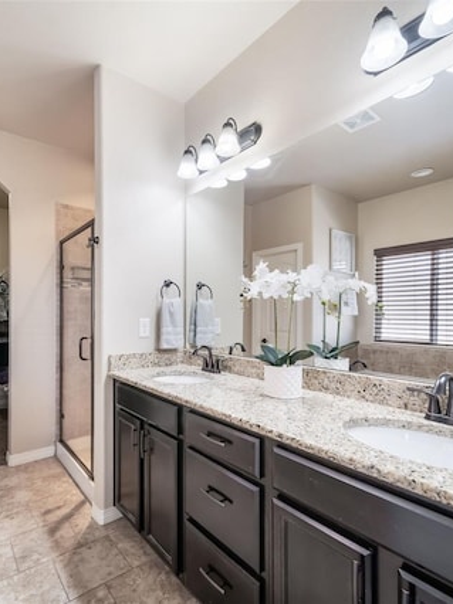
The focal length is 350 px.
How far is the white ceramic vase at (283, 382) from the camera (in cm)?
147.6
